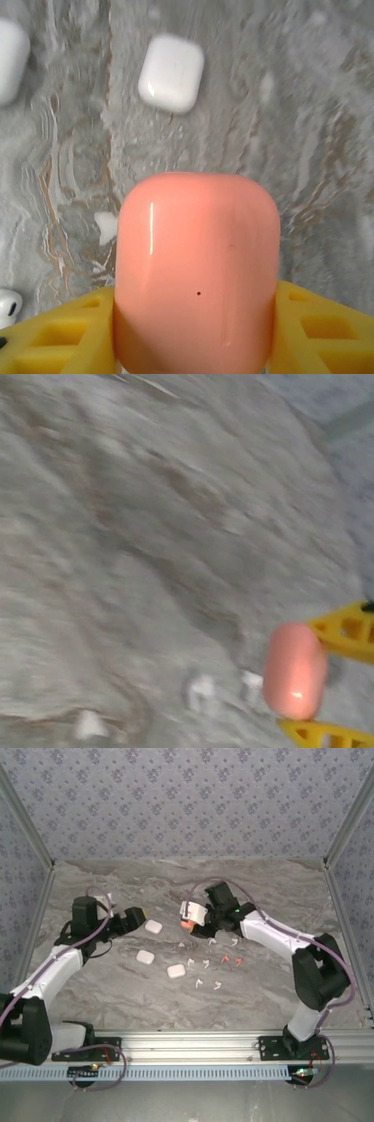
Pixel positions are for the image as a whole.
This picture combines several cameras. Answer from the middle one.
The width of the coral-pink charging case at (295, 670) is 3.2 centimeters.
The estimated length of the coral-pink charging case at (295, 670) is 4.6 centimeters.
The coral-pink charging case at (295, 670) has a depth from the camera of 22.1 centimeters.
